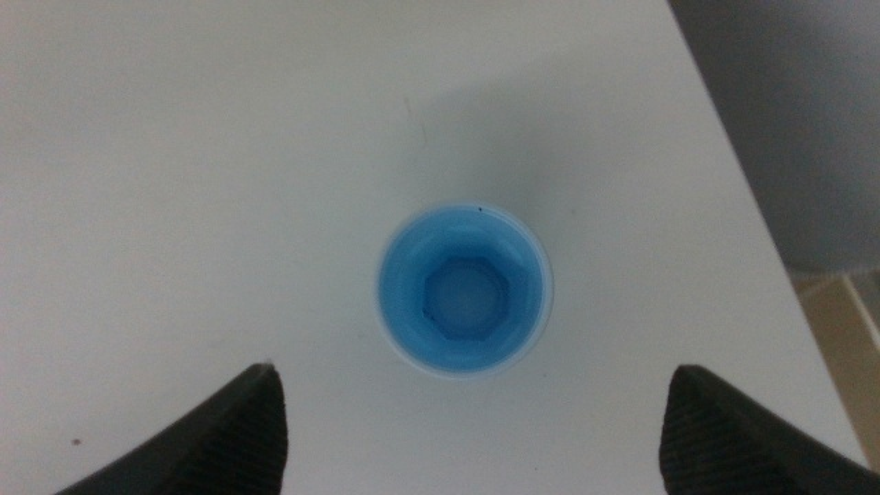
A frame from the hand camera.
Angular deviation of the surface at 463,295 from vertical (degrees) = 86
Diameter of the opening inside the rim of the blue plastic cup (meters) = 0.06
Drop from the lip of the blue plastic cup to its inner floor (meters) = 0.08
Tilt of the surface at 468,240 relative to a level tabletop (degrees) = 84
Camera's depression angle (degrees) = 80
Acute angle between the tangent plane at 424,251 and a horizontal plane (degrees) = 84
